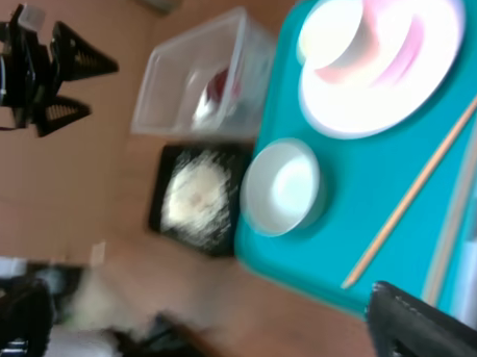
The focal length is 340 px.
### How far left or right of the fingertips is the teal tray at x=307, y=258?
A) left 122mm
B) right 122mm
B)

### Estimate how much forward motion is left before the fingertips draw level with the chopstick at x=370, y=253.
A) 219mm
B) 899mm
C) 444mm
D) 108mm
A)

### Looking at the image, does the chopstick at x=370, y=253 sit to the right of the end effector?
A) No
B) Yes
B)

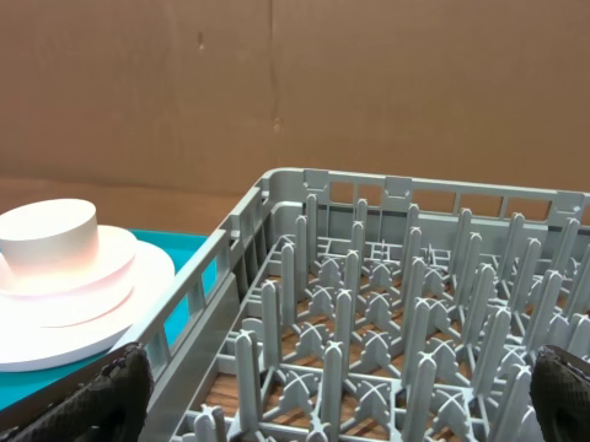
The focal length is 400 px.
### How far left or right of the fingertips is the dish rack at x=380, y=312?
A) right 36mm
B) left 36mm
A)

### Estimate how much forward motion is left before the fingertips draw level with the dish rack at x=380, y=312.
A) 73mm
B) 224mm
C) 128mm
B)

